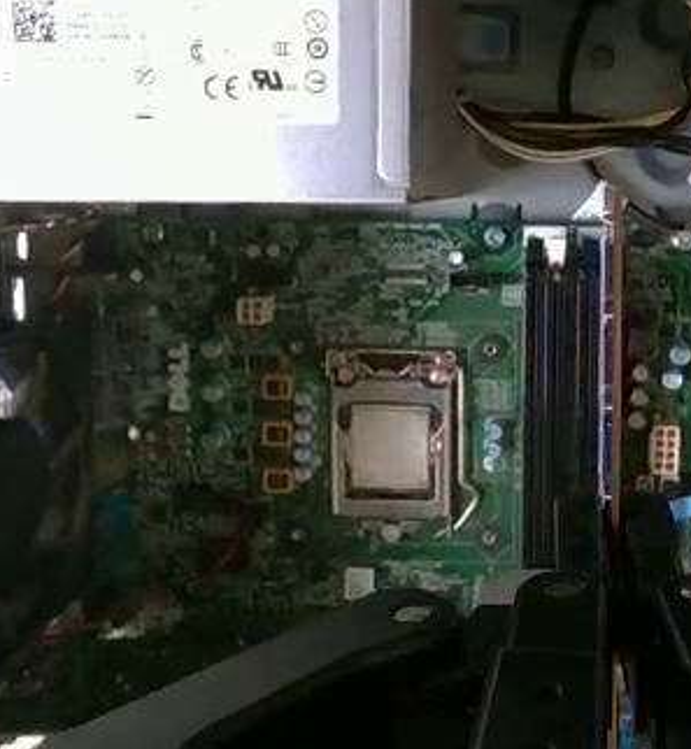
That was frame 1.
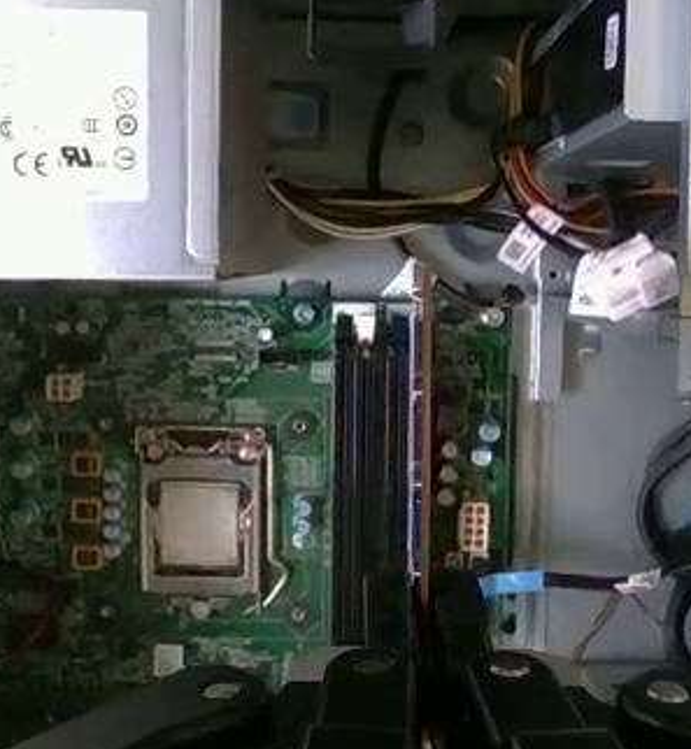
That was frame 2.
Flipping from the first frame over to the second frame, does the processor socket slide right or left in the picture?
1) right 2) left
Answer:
2
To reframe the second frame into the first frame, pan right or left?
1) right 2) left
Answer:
2
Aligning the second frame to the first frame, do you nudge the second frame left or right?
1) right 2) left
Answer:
1
